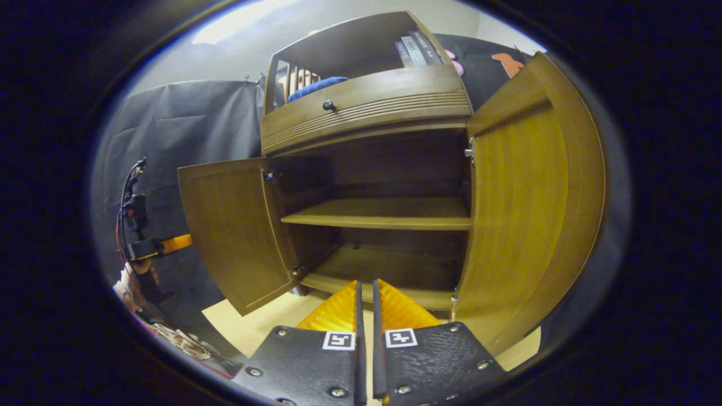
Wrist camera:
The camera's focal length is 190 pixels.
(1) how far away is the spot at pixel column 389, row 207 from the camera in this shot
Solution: 51.2 cm
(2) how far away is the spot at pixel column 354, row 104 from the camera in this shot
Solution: 29.9 cm
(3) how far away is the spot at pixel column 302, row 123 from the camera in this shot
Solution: 36.1 cm
